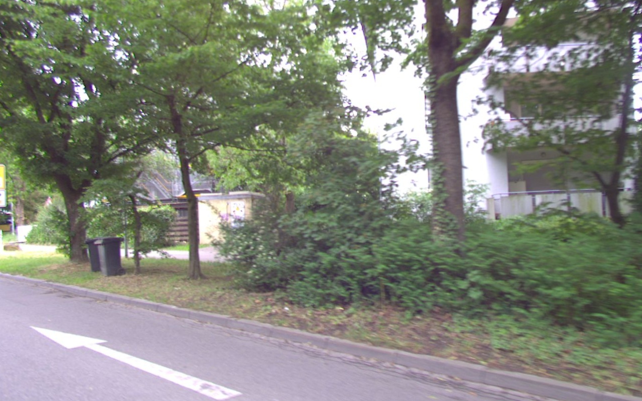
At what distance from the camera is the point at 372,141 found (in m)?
8.85

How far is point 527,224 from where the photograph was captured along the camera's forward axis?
6681 mm

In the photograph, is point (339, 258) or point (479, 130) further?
point (479, 130)

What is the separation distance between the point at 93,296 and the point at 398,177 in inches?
279

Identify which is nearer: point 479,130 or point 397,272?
point 397,272

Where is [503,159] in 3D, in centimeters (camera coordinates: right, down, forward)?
(729, -159, 1961)

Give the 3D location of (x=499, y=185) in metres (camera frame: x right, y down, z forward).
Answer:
(7.17, -0.60, 19.60)

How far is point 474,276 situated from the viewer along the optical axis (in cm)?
578

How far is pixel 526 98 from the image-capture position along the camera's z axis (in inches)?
274

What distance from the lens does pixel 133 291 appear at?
1104 centimetres

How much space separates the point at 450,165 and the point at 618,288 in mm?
2389

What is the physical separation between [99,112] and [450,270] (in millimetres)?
8483

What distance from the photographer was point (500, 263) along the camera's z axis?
19.5 ft

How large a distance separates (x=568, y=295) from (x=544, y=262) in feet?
2.17

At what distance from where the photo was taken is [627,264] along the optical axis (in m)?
4.87

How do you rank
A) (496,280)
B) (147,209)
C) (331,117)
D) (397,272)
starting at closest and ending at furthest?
1. (496,280)
2. (397,272)
3. (331,117)
4. (147,209)

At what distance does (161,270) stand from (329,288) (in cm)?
895

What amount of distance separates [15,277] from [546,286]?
15.3m

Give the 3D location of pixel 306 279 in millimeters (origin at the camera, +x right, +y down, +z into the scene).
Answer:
(-216, 1213, 7802)

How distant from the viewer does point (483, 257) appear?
585cm

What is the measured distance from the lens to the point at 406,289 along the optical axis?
21.7 ft

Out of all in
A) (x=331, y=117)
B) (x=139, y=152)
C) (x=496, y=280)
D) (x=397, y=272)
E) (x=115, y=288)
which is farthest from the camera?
(x=139, y=152)

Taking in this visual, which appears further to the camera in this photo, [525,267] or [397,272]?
[397,272]
